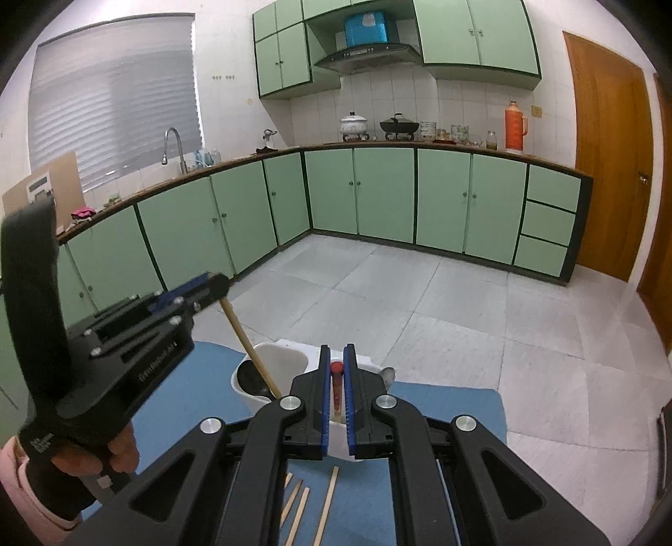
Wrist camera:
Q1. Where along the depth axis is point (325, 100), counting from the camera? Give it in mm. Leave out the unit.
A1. 2000

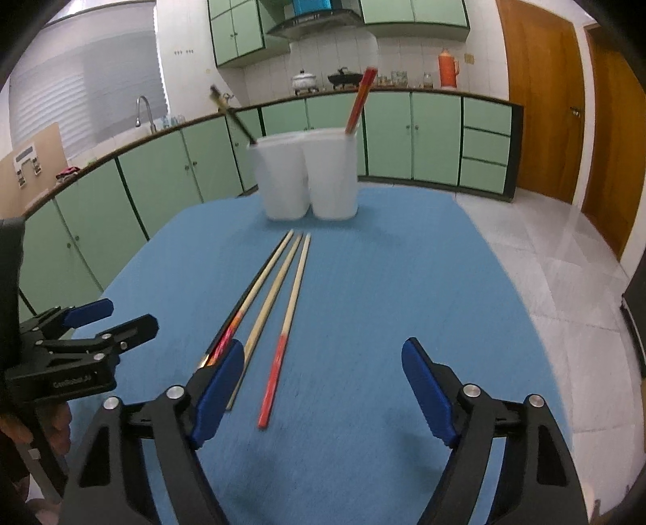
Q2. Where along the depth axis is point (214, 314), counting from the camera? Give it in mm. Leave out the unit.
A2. 228

